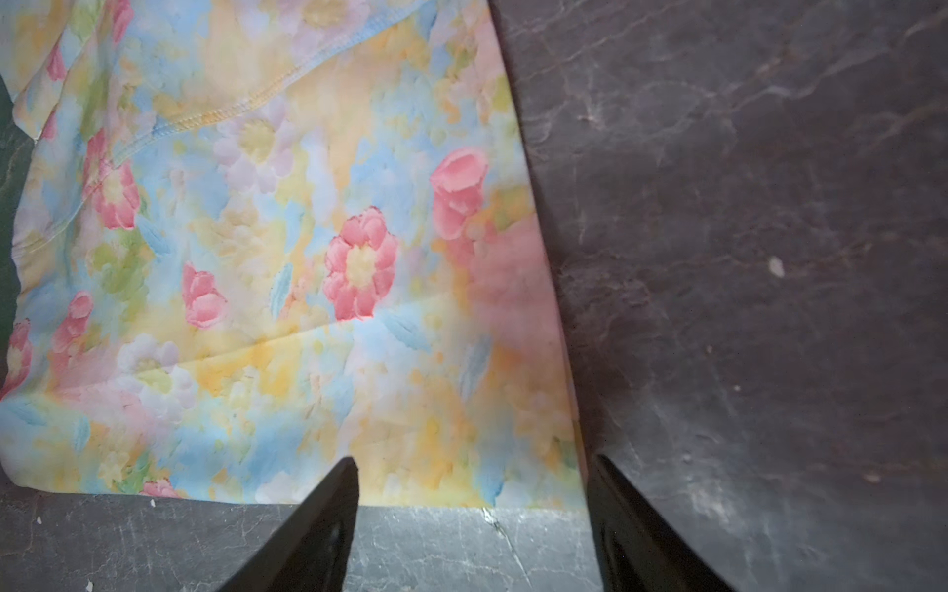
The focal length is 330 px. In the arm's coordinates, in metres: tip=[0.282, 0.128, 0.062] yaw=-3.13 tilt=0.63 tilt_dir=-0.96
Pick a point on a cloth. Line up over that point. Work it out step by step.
Cloth: at (288, 301)
Where the gripper would land: (500, 432)
Error right in the picture: about -0.109 m
Error up in the picture: about 0.047 m
Picture right, in the arm's axes = (cos(yaw), sin(yaw)) = (cos(-3.13), sin(-3.13)) = (-1.000, -0.012)
Picture up, in the arm's axes = (-sin(yaw), cos(yaw)) = (0.012, -1.000)
Move = error right * picture right + error up * picture up = -0.109 * (-1.000, -0.012) + 0.047 * (0.012, -1.000) = (0.110, -0.046) m
New position = tip + move = (0.282, 0.128) + (0.110, -0.046) = (0.392, 0.082) m
Length of the move = sqrt(0.110^2 + (-0.046)^2) = 0.119 m
Already lined up (within 0.02 m)? 0.119 >= 0.02, so no
